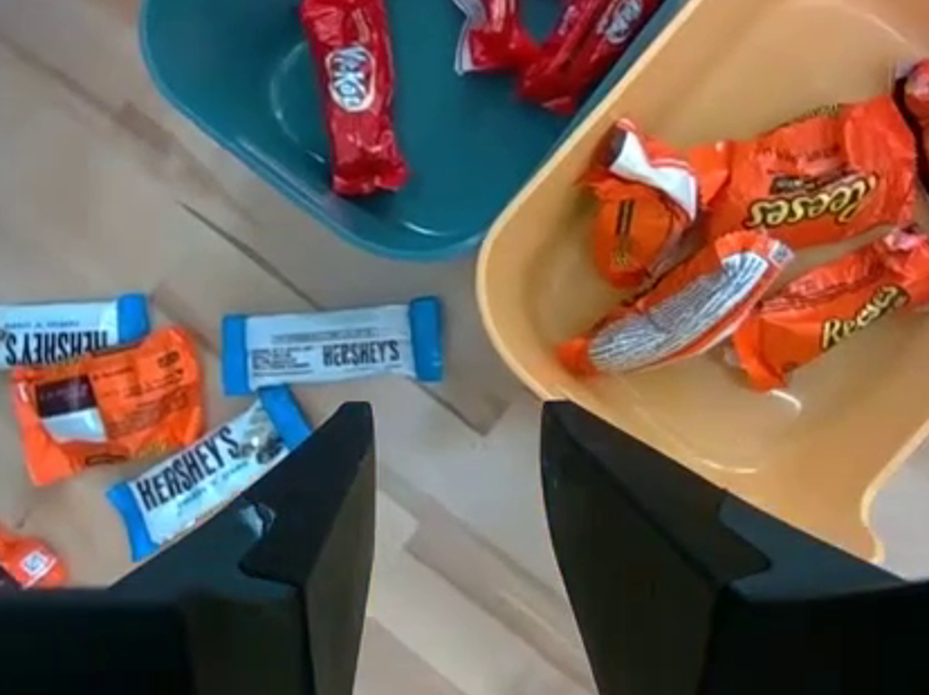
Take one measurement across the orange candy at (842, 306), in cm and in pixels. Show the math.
True span: about 2.6 cm
Opposite edges: (823, 267), (855, 332)
Span in pixels = sqrt((855 - 823)^2 + (332 - 267)^2) = 72 px
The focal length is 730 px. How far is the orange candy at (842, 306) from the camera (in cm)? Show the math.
Distance = focal length * true span / span in pixels = 730 * 2.6 / 72 = 26.4 cm
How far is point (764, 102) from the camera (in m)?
0.274
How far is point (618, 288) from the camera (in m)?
0.278
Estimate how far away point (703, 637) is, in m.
0.063
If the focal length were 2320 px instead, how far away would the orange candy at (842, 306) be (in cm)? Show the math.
Distance = focal length * true span / span in pixels = 2320 * 2.6 / 72 = 83.8 cm
